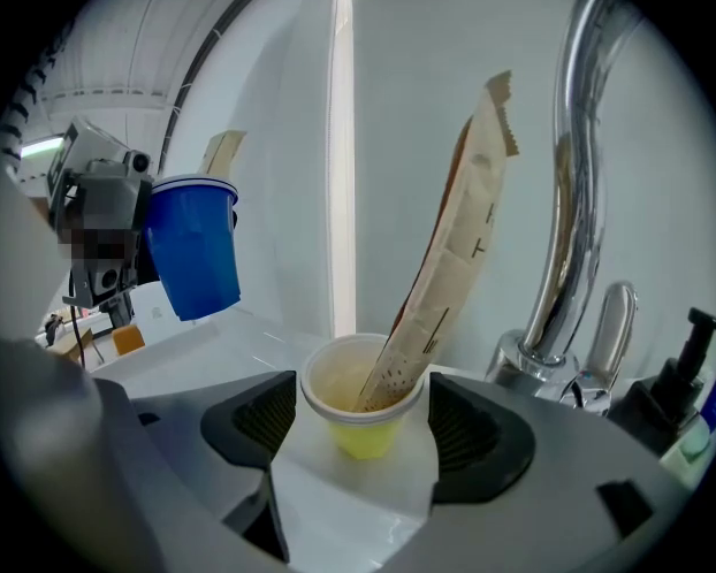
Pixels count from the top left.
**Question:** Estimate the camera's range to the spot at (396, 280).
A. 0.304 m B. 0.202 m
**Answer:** A

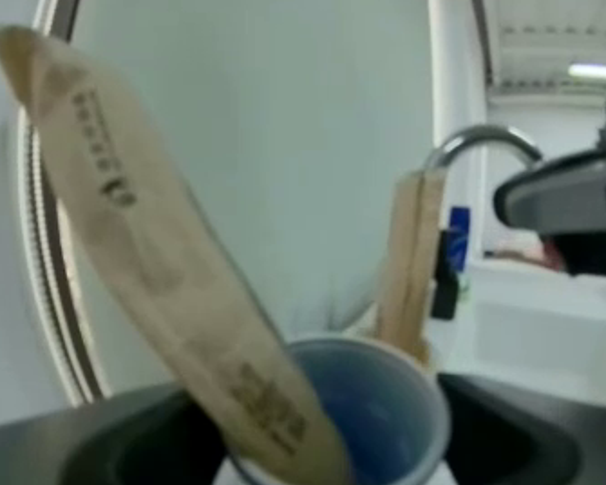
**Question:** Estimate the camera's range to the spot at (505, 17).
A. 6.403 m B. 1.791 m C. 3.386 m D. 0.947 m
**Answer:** B

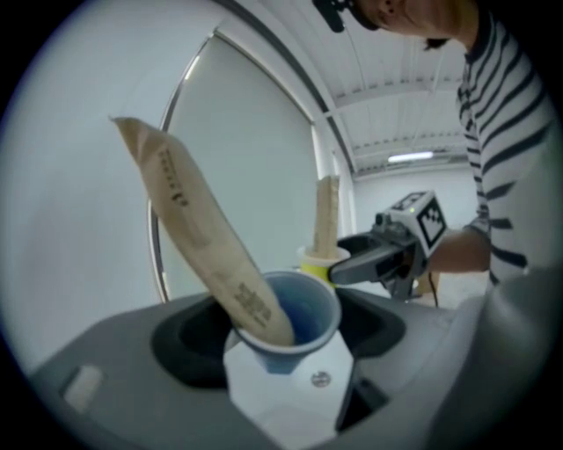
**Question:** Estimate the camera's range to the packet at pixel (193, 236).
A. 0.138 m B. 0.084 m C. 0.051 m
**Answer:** C

